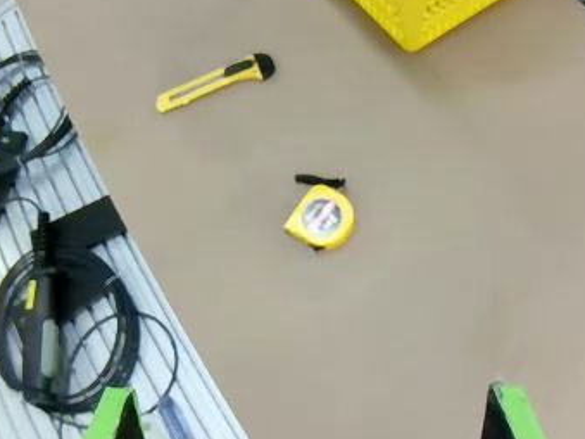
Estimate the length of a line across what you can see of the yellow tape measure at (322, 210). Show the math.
True size ≈ 7.0 cm
Edge pixels: (314, 247), (329, 180)
Size in the image = √((329 - 314)² + (247 - 180)²) = 69 px
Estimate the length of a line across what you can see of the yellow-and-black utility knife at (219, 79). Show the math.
True size ≈ 14.1 cm
Edge pixels: (158, 100), (273, 62)
Size in the image = √((273 - 158)² + (100 - 62)²) = 121 px
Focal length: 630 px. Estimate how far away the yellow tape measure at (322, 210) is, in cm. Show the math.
Distance from the camera = focal length · true size / size in the image = 630 · 7.0 / 69 = 63.9 cm
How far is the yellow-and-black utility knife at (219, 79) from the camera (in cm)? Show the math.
Distance from the camera = focal length · true size / size in the image = 630 · 14.1 / 121 = 73.4 cm
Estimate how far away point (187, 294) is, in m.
0.632
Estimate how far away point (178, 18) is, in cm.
76.5
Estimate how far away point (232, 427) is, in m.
0.714
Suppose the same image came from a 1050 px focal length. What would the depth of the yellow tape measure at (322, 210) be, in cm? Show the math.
Distance from the camera = focal length · true size / size in the image = 1050 · 7.0 / 69 = 106.5 cm
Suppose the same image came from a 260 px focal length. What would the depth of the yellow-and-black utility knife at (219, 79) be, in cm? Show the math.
Distance from the camera = focal length · true size / size in the image = 260 · 14.1 / 121 = 30.3 cm
